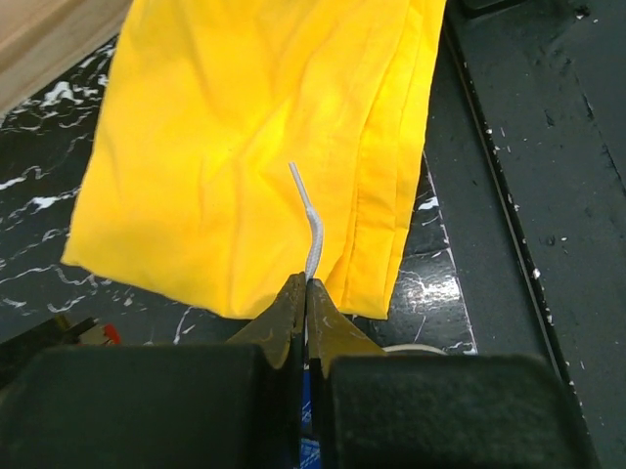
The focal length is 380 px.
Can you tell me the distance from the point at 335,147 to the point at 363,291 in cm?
9.4

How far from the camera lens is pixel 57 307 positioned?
0.337m

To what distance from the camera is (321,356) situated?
0.241 ft

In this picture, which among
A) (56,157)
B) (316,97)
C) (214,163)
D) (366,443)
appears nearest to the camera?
(366,443)

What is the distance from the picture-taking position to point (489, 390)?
3.3 centimetres

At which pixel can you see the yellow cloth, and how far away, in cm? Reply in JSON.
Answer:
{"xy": [245, 147], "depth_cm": 28.1}

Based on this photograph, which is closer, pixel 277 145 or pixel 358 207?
pixel 358 207

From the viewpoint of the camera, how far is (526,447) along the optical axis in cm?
3.0

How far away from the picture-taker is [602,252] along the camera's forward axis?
0.221 metres

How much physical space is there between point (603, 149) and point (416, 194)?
11.6cm

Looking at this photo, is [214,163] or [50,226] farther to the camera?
[50,226]

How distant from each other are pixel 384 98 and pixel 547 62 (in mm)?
120

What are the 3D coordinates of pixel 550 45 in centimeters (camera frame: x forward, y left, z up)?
(25.8, -16.2, 13.2)

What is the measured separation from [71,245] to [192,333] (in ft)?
0.390

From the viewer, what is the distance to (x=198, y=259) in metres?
0.273

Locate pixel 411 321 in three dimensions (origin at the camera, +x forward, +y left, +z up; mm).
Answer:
(246, -63, -54)

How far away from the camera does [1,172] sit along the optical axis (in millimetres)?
404

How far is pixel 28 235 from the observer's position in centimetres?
36.9
